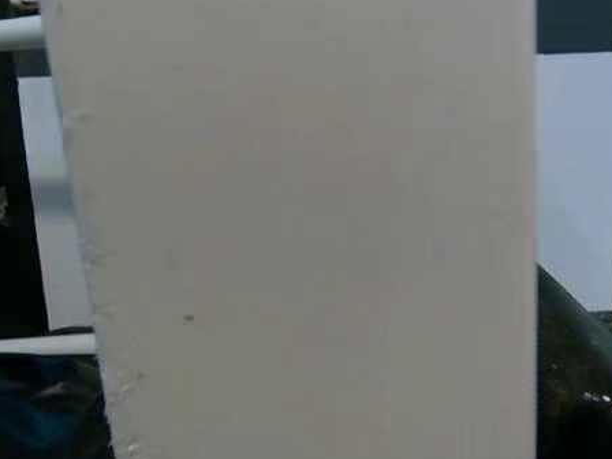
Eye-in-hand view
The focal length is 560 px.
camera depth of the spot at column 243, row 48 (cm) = 5.2
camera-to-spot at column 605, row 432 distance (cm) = 6.0
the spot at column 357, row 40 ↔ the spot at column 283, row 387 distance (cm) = 3.5
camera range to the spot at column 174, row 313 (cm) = 5.7
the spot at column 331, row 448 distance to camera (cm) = 5.8
